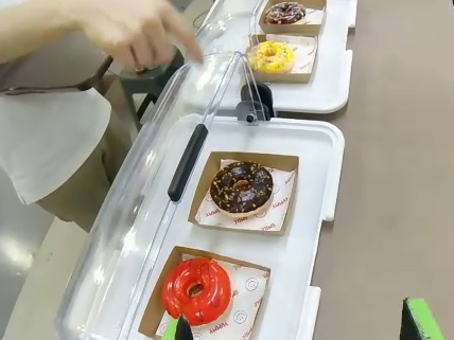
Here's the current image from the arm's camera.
Input: If this photo were rotated 360 degrees, which side would the cardboard tray seen at (309,30) be on, right or left?
Output: Right
Input: To blur out the part of the cardboard tray seen at (309,30) for privacy, which half of the image should I blur, left or right?
Output: Right
Input: Suppose the gripper picks items starting from the bottom of the frame and working up. Which of the red-iced donut seen at (195,291) or the nutty chocolate donut seen at (240,189) does it pick first?
Output: The red-iced donut
